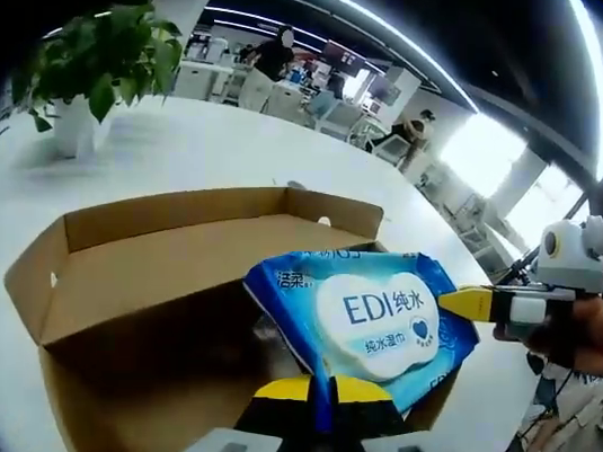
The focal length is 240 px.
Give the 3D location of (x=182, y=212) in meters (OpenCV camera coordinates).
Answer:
(-0.134, -0.019, 0.243)

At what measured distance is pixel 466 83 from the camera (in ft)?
10.454

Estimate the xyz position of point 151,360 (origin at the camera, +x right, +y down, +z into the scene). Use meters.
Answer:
(-0.113, 0.090, 0.126)

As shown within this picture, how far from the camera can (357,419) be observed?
0.057 metres

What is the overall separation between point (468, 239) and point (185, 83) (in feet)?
11.827

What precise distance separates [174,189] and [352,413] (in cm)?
35.4

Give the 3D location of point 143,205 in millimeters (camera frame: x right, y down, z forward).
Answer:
(-165, -28, 209)

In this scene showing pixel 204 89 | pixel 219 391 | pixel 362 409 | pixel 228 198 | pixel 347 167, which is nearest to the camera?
pixel 362 409

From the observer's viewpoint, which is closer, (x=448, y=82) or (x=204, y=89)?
(x=204, y=89)

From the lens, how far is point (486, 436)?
15.8 centimetres

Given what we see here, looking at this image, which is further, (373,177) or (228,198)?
(373,177)

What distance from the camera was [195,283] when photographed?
0.416ft

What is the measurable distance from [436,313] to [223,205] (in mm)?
253

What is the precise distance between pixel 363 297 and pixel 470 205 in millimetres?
4555

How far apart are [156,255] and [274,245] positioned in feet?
0.331

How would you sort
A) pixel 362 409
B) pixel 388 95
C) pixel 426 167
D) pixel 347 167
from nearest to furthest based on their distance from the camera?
pixel 362 409, pixel 347 167, pixel 388 95, pixel 426 167

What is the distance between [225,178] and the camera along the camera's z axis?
39.6 cm

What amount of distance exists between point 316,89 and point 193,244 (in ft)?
9.972

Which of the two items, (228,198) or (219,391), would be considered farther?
(228,198)

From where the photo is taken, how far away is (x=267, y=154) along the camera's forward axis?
1.798ft

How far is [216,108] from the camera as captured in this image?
0.741m

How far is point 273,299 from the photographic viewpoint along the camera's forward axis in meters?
0.114

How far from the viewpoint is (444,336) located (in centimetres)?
14.7
